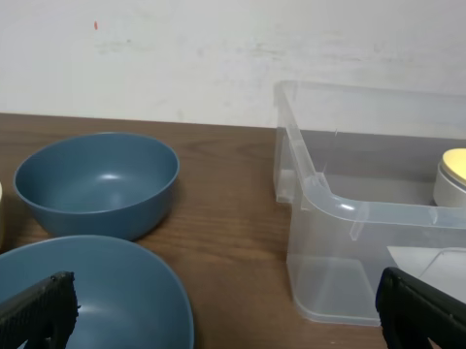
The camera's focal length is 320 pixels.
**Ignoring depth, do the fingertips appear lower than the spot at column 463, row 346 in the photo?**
No.

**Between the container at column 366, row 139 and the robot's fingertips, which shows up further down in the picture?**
The robot's fingertips.

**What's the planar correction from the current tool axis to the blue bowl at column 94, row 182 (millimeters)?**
160 mm left; 113 mm down.

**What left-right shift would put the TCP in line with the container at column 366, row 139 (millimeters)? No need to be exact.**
204 mm right.

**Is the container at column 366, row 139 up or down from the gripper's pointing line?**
Down.

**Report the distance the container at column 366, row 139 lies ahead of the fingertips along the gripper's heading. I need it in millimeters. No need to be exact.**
348 mm forward.

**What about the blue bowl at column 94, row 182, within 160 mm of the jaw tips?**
no

